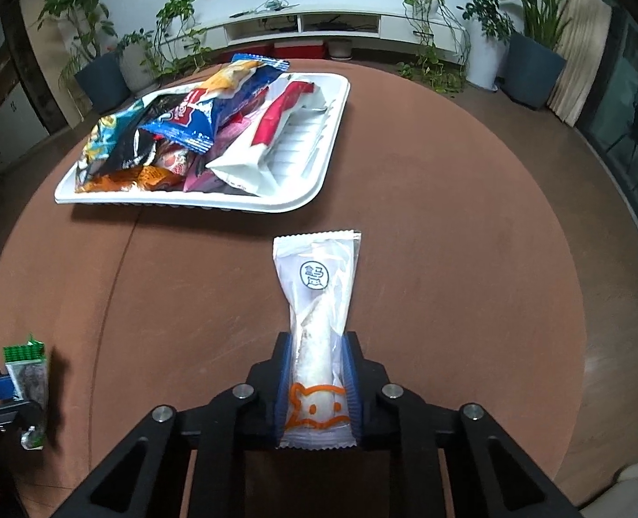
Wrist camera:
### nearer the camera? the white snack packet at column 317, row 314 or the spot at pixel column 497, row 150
the white snack packet at column 317, row 314

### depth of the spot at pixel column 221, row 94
14.9 centimetres

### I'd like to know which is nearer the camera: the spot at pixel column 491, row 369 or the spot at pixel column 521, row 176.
the spot at pixel column 491, row 369

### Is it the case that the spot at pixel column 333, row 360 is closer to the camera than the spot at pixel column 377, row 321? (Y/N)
Y

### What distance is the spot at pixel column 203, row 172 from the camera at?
14.7 centimetres

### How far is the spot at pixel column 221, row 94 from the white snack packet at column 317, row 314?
15.4 centimetres

